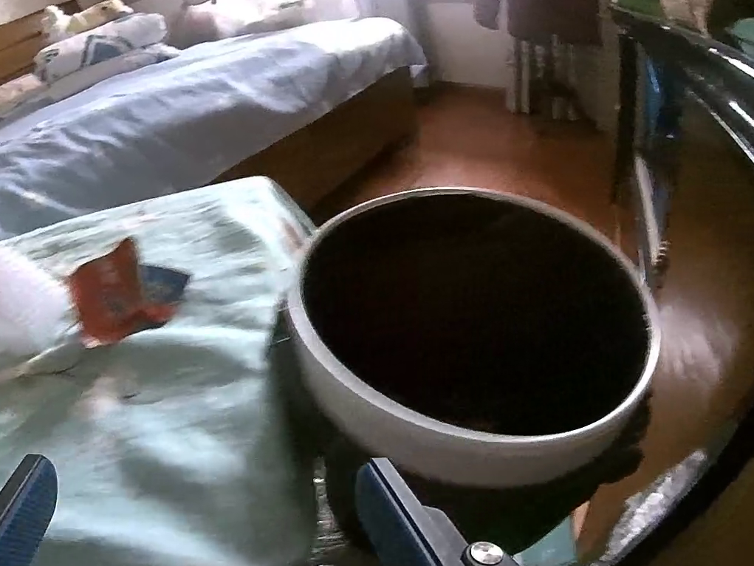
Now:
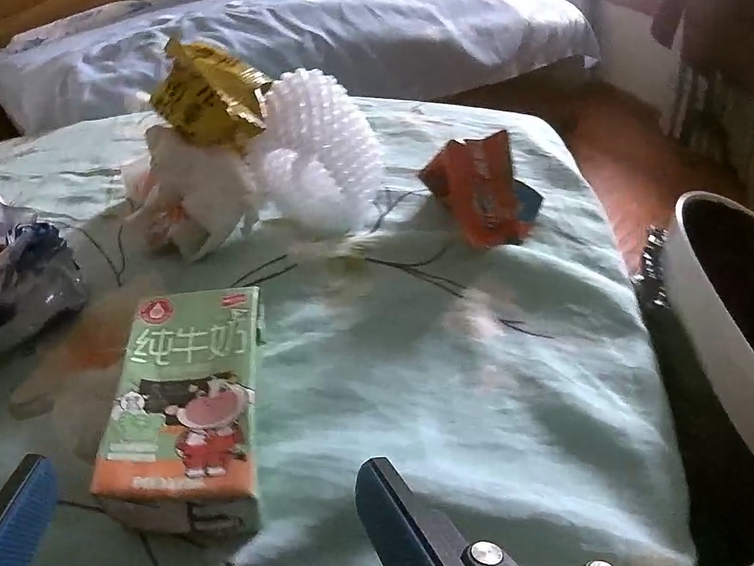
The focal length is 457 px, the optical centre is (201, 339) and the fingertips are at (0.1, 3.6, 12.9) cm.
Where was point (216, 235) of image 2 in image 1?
out of view
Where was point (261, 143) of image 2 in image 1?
out of view
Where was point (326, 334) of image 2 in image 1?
[6, 433]
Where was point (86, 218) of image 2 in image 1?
out of view
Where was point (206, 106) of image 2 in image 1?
out of view
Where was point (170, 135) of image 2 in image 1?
out of view
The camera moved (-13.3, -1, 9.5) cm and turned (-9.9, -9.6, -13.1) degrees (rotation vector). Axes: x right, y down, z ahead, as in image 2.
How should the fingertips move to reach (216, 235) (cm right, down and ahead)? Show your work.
In image 1: out of view, so can't triangulate
Depth ≈ 21.9 cm
Right of the camera = (x - centre x) · depth / focal length = (216 - 201) · 21.9 / 457 = 0.7 cm
Down from the camera = (y - centre y) · depth / focal length = (235 - 339) · 21.9 / 457 = -5.0 cm
Offset = (right, down, depth) - fingertips = (0.7, -5.0, 21.9) - (0.1, 3.6, 12.9) = (0.6, -8.6, 9.0) cm
Between the fingers? no
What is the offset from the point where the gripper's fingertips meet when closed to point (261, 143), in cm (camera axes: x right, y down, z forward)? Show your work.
In image 1: out of view, so can't triangulate
Depth ≈ 19.5 cm
Right of the camera ≈ 2.7 cm
Down from the camera ≈ -9.0 cm
Offset = (right, down, depth) - fingertips = (2.7, -9.0, 19.5) - (0.1, 3.6, 12.9) = (2.6, -12.6, 6.6) cm
Between the fingers? no
